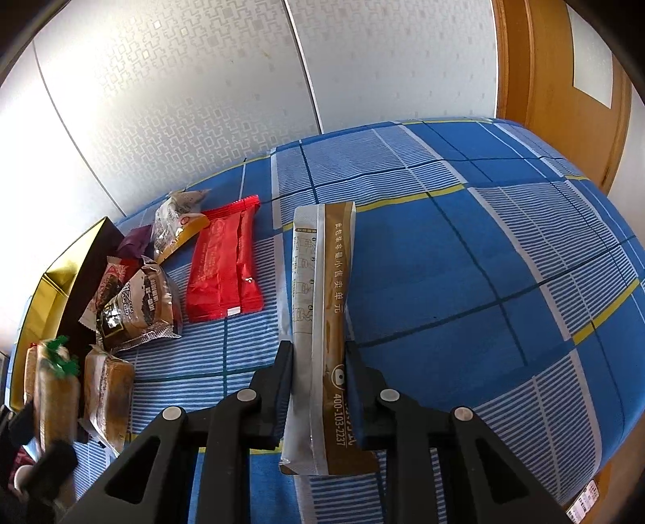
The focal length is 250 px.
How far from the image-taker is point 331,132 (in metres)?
0.29

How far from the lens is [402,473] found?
1.78 inches

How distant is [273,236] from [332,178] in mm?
85

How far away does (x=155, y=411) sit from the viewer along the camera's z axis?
0.13 meters

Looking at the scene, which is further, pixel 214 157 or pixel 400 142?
pixel 214 157

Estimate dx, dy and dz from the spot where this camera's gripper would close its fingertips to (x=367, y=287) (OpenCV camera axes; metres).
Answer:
(0.029, -0.032, 0.021)

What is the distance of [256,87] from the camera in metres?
0.26

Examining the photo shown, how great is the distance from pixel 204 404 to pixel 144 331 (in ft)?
0.26

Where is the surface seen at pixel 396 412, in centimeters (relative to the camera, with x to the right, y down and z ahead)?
(2.6, 4.2, 6.9)

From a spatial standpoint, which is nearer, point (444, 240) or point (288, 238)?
point (444, 240)

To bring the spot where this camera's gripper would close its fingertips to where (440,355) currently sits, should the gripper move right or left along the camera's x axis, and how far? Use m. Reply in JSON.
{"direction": "right", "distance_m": 0.064}

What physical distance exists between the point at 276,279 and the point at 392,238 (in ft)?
0.28

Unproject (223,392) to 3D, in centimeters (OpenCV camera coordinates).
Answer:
(-5.7, 6.7, 13.0)

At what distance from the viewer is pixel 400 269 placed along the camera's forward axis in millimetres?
151

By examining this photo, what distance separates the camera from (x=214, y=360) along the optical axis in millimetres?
143

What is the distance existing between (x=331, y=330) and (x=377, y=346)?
1.18 inches

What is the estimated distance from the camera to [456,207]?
172 millimetres

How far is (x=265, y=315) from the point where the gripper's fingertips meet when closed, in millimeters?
45

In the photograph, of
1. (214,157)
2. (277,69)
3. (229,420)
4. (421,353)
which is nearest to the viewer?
(229,420)

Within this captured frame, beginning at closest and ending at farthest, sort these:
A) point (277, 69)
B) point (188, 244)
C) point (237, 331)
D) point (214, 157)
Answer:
point (237, 331), point (188, 244), point (277, 69), point (214, 157)

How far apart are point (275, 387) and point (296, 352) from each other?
1.27 inches

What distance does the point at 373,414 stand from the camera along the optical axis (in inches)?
2.84

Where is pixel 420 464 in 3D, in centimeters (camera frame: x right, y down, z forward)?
(2.7, 4.8, 4.7)

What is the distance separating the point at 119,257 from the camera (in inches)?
8.55

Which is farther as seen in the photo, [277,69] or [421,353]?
[277,69]

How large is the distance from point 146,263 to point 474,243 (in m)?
0.26

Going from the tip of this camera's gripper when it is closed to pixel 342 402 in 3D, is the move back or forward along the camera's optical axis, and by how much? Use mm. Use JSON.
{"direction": "back", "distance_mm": 30}
